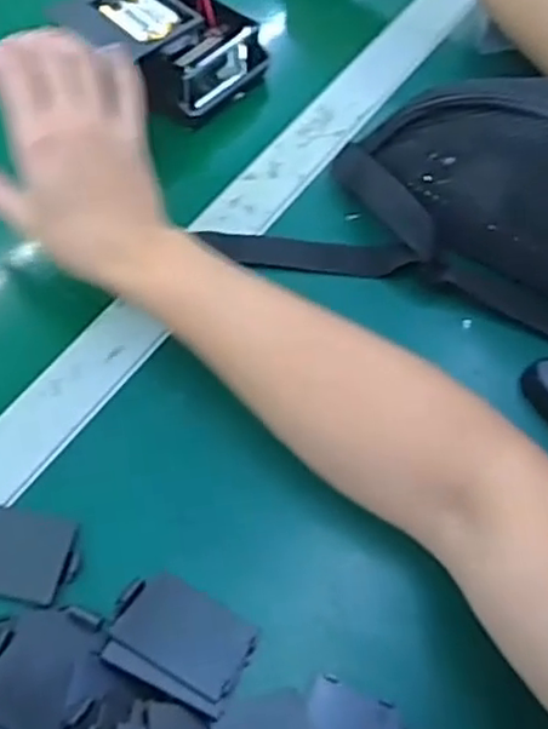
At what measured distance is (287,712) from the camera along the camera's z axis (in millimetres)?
349

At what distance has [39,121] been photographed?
0.432 metres

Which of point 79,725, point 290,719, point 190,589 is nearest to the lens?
point 79,725

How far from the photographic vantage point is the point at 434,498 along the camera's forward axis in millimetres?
364

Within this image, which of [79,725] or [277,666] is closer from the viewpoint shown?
[79,725]

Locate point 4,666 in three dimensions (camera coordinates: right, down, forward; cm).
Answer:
(-12.4, 13.9, 34.1)

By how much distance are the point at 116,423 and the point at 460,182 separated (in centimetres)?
28.1

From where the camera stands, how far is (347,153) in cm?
53.6

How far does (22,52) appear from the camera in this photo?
0.434 m

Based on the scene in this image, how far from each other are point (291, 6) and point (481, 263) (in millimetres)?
396

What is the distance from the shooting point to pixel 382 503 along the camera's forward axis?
1.257ft

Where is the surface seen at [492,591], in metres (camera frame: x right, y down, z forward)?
(0.095, 0.099, 0.334)

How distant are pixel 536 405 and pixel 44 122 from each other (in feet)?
1.058

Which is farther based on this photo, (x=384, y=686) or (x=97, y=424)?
(x=97, y=424)

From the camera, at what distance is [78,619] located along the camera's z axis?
36.4 cm

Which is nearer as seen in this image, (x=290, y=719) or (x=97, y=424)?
(x=290, y=719)

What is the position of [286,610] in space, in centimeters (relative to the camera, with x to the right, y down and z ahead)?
(0.7, 12.5, 38.6)

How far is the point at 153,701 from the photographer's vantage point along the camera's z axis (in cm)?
33.4

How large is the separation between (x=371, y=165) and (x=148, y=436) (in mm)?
240

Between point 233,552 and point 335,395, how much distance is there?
9.8 cm

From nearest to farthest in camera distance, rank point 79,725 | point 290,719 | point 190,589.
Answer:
1. point 79,725
2. point 290,719
3. point 190,589

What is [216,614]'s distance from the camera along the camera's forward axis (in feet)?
1.234

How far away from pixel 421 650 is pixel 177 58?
1.433 feet
